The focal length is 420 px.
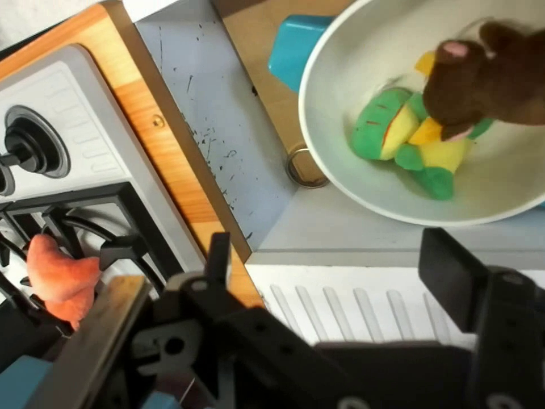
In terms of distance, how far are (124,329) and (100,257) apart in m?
0.179

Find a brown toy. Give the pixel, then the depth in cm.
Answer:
(511,74), 18.1 cm

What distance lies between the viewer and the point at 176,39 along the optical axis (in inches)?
9.26

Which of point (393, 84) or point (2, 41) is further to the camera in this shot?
point (2, 41)

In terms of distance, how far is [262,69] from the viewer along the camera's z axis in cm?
27.7

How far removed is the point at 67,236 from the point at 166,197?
0.080 m

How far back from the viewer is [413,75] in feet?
0.777

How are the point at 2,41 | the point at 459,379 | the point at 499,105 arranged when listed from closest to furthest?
the point at 459,379 < the point at 499,105 < the point at 2,41

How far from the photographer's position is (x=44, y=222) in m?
0.295

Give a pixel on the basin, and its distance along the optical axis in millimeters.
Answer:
(213,121), 251 millimeters

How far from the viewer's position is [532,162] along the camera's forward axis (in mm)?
204

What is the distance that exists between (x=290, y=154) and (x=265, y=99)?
0.147 ft

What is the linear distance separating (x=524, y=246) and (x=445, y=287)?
0.084 m

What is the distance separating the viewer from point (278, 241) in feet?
0.903

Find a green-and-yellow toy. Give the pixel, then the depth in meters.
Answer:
(392,128), 0.228 meters

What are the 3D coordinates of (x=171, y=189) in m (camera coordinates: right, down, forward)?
(-0.061, -0.009, 0.249)

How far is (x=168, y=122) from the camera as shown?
22.2 centimetres

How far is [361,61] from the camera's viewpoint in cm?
23.8

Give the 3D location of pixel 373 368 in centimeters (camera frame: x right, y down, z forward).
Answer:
(2.1, 3.4, 8.6)

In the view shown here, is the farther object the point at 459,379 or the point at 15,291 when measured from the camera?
the point at 15,291
